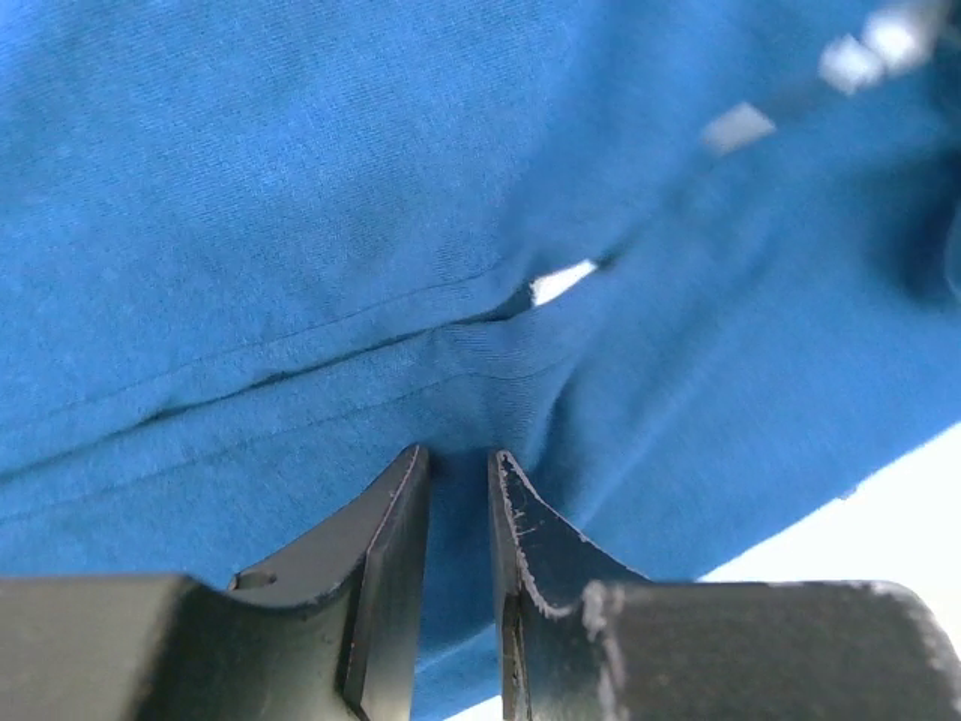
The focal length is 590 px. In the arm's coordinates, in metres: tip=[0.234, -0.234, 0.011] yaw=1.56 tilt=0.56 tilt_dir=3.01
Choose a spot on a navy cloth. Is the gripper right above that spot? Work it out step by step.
Navy cloth: at (281, 211)
Going straight down, the gripper lands at: (457, 458)
Offset right in the image ≈ -0.037 m
Offset up in the image ≈ 0.062 m
Image right, in the arm's axes = (cos(yaw), sin(yaw)) = (cos(1.56), sin(1.56)) = (0.011, 1.000)
Image up, in the arm's axes = (-sin(yaw), cos(yaw)) = (-1.000, 0.011)
Move = offset right × image right + offset up × image up = -0.037 × (0.011, 1.000) + 0.062 × (-1.000, 0.011) = (-0.062, -0.036) m
New position = tip + move = (0.234, -0.234) + (-0.062, -0.036) = (0.172, -0.270) m
Length of the move = √((-0.062)² + (-0.036)²) = 0.072 m
Lined up (within 0.02 m)? 0.072 ≥ 0.02, so no
